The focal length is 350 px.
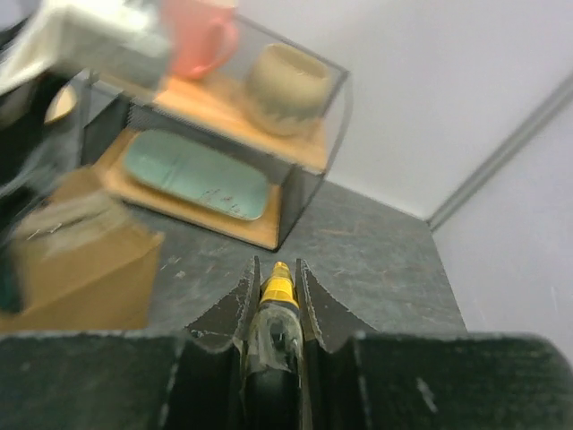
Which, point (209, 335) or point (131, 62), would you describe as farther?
point (131, 62)

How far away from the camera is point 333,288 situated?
54.9 cm

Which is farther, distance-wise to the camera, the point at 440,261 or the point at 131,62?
the point at 440,261

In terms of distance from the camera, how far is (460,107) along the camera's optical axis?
0.677 metres

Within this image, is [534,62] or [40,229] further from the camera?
[534,62]

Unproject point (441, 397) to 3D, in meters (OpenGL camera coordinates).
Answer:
(0.014, -0.016, -0.031)

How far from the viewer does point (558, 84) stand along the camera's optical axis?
0.638 metres

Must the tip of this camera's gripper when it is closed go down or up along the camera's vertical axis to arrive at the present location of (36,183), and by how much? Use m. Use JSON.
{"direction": "up", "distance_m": 0.034}

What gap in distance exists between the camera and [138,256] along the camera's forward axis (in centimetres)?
28.4

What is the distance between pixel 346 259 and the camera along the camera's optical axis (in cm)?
61.4

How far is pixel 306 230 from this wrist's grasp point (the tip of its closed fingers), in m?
0.473

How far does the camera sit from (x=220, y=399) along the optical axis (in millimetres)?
55

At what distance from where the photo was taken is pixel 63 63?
14.5 centimetres

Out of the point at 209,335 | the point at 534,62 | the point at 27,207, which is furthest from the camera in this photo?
the point at 534,62

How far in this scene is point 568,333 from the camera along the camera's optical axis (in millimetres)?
504

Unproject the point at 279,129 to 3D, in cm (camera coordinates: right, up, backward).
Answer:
(-0.6, 10.7, -43.4)

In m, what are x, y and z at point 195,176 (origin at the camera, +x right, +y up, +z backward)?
(-0.141, 0.063, -0.553)

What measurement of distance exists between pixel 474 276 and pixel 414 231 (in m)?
0.152

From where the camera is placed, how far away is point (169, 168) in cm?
53.4

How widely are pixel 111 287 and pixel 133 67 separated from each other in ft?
0.629

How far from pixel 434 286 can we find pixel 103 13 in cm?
68.0

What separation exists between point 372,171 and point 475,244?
0.862 ft

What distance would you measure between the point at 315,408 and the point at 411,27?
67.0 centimetres

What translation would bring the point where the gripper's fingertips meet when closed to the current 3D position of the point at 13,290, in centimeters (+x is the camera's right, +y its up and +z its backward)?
(-14.3, -1.9, -3.6)

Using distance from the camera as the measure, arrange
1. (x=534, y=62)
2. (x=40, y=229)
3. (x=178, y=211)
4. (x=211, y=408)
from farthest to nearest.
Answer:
(x=534, y=62)
(x=178, y=211)
(x=40, y=229)
(x=211, y=408)

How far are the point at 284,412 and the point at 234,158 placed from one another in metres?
0.567

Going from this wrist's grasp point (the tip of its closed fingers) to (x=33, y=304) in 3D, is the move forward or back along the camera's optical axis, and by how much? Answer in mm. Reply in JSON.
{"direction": "forward", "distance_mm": 76}
